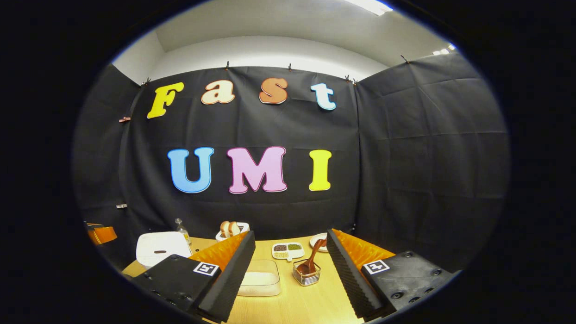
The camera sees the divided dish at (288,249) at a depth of 62.1 centimeters.
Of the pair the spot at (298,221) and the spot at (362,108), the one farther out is the spot at (362,108).
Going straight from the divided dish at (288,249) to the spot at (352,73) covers 185.6 centimeters.
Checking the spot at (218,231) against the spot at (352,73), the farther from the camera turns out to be the spot at (352,73).
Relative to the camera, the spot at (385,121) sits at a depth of 87.2 centimeters.
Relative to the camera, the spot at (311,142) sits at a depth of 98.0 centimeters.
